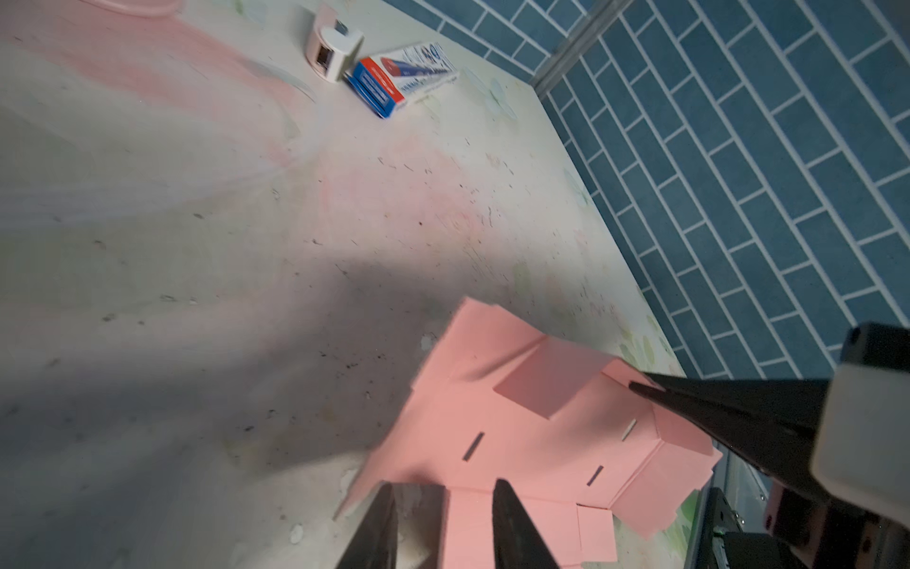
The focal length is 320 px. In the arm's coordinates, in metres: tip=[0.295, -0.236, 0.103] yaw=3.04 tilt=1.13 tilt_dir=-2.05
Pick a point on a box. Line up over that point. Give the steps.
Box: pixel (393, 78)
Going straight down, the gripper lands at: (321, 505)
Error right in the picture ≈ 0.001 m
Error up in the picture ≈ 0.350 m
Picture right, in the arm's axes = (cos(yaw), sin(yaw)) = (cos(3.04), sin(3.04)) = (-0.995, 0.101)
Picture up, in the arm's axes = (-sin(yaw), cos(yaw)) = (-0.101, -0.995)
Move = error right × picture right + error up × picture up = 0.001 × (-0.995, 0.101) + 0.350 × (-0.101, -0.995) = (-0.036, -0.348) m
New position = tip + move = (0.295, -0.236) + (-0.036, -0.348) = (0.259, -0.584) m
Length of the move = √((-0.036)² + (-0.348)²) = 0.350 m
Lined up before moving (within 0.02 m)? 0.350 ≥ 0.02, so no
